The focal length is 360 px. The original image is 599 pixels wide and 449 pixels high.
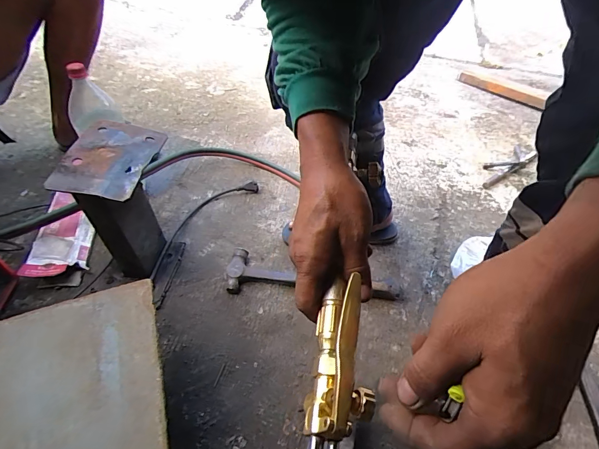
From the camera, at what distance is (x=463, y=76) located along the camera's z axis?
1.780 meters

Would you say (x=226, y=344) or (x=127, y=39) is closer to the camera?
(x=226, y=344)

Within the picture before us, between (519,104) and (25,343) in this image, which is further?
(519,104)

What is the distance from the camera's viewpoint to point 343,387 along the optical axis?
24.0 centimetres

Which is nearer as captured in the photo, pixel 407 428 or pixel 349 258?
pixel 407 428

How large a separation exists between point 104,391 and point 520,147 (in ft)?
4.459

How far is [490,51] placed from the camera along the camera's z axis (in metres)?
2.261

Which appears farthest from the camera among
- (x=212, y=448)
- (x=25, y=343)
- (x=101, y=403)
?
(x=212, y=448)

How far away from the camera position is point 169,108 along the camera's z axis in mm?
1290

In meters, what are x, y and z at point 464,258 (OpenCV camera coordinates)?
(0.339, 0.069, 0.728)

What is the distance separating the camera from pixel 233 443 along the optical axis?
53.6 centimetres

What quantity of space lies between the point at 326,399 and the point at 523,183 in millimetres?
1060

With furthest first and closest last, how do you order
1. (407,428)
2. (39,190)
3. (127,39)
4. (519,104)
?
1. (127,39)
2. (519,104)
3. (39,190)
4. (407,428)

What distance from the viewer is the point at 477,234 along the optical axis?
840 mm

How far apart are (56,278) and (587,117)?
852mm

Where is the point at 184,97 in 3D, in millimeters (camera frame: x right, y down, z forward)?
(-441, -487, 1361)

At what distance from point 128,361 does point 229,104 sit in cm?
108.8

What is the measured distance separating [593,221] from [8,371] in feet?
2.045

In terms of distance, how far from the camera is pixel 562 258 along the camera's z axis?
16.2cm

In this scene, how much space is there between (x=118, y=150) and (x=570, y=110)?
61.4cm

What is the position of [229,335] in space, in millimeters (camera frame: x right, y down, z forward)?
(-126, 201, 643)

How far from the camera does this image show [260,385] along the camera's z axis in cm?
59.0

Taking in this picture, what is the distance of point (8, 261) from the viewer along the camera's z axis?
75.8cm
